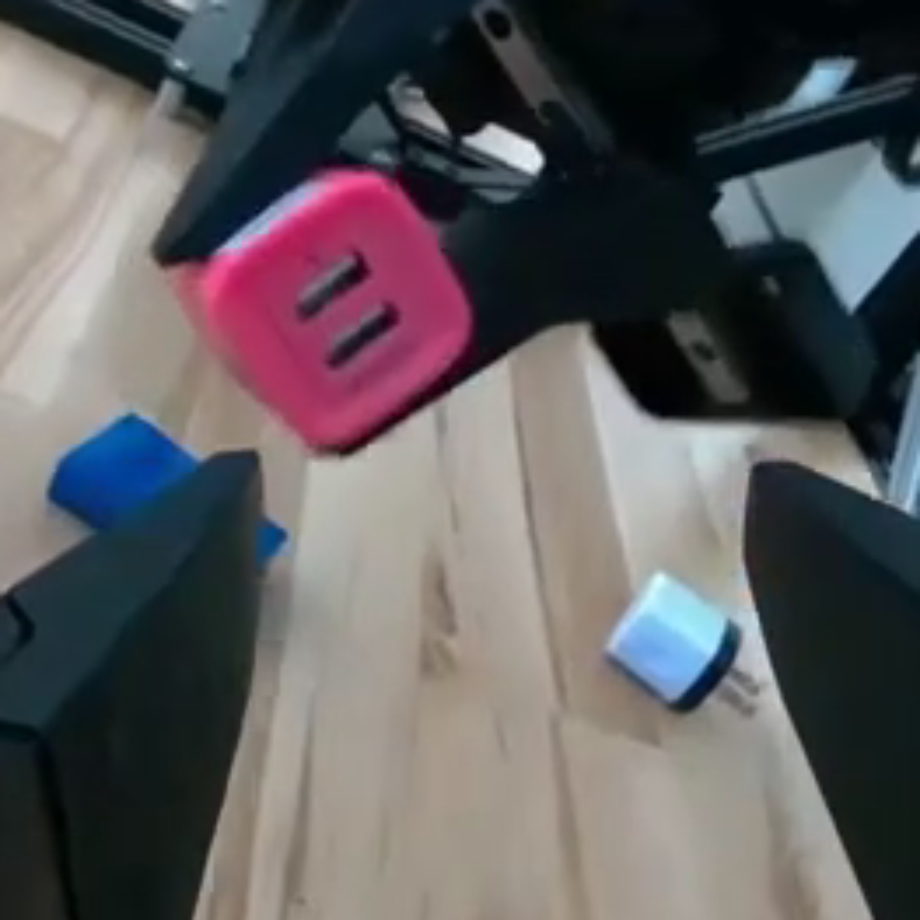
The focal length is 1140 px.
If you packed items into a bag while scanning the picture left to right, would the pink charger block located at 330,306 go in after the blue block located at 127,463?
Yes
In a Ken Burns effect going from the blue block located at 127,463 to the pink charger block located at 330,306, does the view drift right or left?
Right
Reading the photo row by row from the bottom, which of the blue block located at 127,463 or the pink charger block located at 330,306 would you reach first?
The blue block
